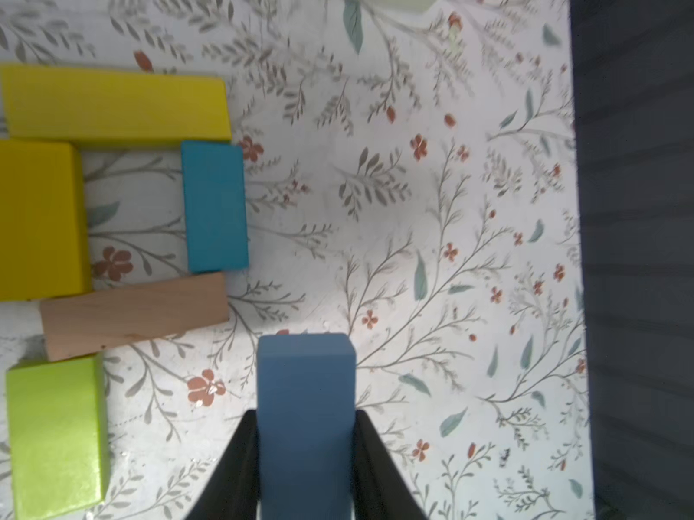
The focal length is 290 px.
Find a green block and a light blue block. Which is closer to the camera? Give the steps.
Green block: pixel (54, 392), depth ≈ 12.1 cm
Light blue block: pixel (213, 163), depth ≈ 14.5 cm
Depths: 12.1 < 14.5
Closer to the camera: green block
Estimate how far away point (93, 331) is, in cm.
12.7
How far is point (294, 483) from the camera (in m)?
0.081
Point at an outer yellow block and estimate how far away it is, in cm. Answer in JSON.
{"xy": [89, 107], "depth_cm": 12.6}
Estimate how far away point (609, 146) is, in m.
0.329
